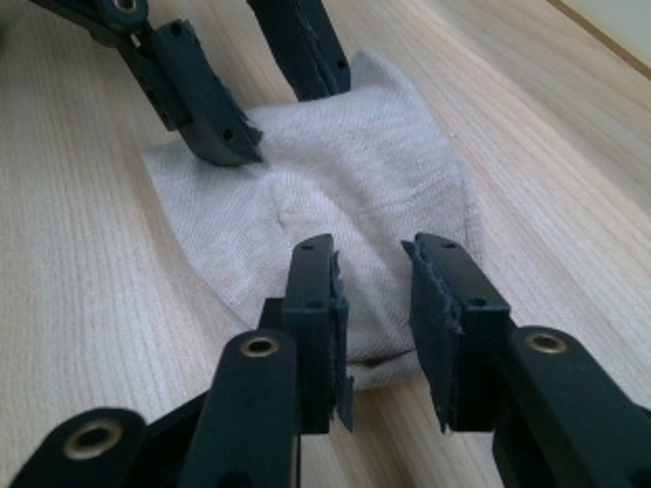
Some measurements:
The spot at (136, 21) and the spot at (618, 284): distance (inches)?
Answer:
About 5.4in apart.
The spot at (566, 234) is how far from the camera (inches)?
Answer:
Roughly 5.0in from the viewpoint.
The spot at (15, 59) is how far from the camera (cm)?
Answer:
The depth is 19.5cm.
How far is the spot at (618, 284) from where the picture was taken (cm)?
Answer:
11.7cm from the camera.
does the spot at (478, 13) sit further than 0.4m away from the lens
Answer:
no
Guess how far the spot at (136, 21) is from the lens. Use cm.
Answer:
Roughly 10.6cm.
